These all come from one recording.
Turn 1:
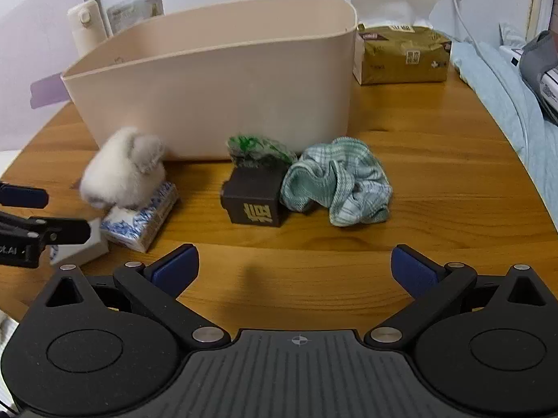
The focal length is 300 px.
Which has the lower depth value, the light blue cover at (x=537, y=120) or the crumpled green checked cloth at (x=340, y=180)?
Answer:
the crumpled green checked cloth
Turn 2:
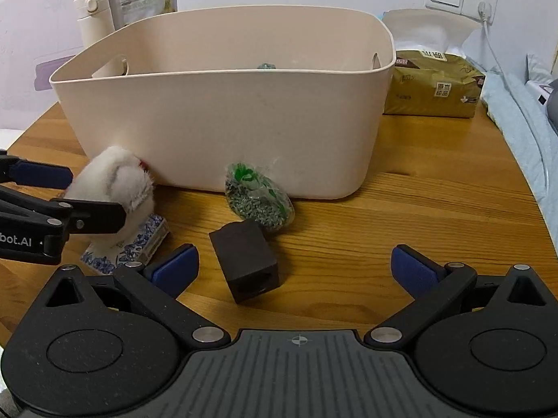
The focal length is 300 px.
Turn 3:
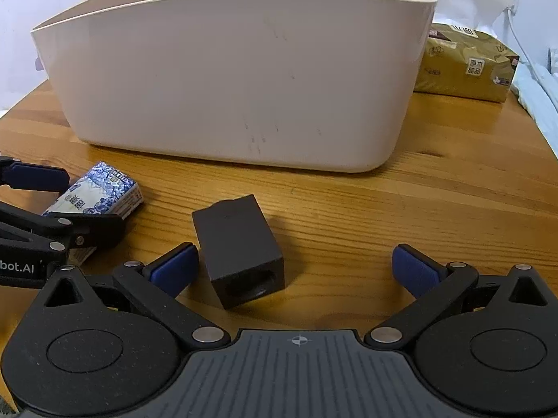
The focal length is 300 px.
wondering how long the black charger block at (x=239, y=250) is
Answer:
roughly 2.0 inches
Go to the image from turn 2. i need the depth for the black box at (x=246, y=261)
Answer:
roughly 6.8 inches
